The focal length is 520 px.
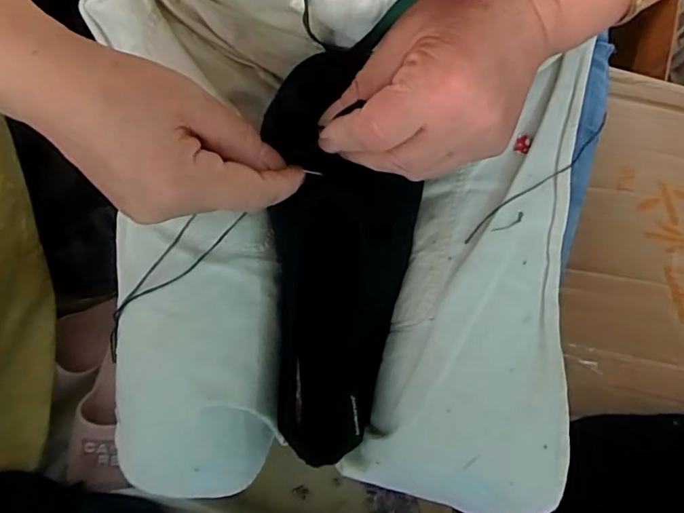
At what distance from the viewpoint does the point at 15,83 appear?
230 mm

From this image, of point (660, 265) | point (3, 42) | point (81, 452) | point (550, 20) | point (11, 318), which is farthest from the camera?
point (81, 452)

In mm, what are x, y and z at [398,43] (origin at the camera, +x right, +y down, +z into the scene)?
(27, -102, 248)

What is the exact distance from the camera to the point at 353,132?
0.248 metres

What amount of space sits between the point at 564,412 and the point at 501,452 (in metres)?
0.046

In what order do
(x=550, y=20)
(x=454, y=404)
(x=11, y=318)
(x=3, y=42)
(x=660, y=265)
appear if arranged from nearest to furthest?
(x=3, y=42) → (x=550, y=20) → (x=454, y=404) → (x=660, y=265) → (x=11, y=318)

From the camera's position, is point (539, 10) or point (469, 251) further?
point (469, 251)

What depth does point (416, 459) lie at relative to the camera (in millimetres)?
311

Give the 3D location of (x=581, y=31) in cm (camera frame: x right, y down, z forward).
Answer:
(11.6, -10.9, 25.2)

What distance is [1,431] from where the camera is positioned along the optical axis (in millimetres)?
649

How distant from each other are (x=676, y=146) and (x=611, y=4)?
327mm

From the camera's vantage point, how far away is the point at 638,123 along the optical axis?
0.501 m

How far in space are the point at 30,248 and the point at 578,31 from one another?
604 mm

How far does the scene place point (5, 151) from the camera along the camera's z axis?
0.590m

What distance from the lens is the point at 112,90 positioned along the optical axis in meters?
0.230

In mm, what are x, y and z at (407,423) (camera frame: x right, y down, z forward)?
(39, 100, 312)

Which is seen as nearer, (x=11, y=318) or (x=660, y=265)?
(x=660, y=265)

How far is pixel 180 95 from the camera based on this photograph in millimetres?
244

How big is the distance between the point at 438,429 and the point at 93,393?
0.551 metres

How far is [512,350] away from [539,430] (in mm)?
47

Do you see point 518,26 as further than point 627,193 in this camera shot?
No

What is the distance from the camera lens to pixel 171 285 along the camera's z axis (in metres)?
0.316

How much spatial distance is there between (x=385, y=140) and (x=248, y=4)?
0.122 meters
